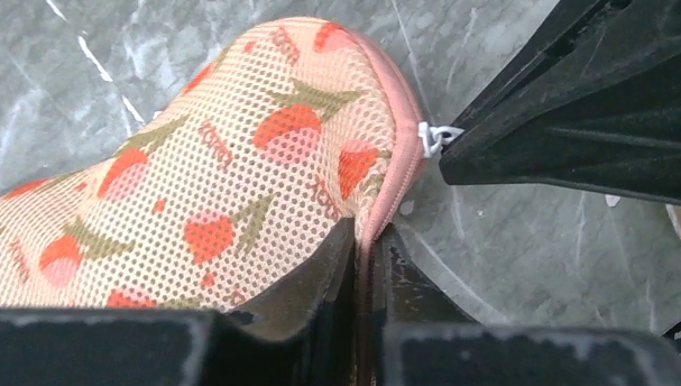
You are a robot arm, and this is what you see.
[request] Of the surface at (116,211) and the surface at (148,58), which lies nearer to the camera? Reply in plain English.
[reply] Closer: the surface at (116,211)
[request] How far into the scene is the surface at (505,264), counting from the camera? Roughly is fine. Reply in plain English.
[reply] I'd say 25 cm.
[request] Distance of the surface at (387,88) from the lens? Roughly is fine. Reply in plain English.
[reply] Roughly 14 cm from the viewpoint.
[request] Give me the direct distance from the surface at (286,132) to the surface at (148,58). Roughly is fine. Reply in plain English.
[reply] Approximately 14 cm.
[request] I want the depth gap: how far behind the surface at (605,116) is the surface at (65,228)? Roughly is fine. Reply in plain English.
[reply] The surface at (65,228) is 11 cm farther back.
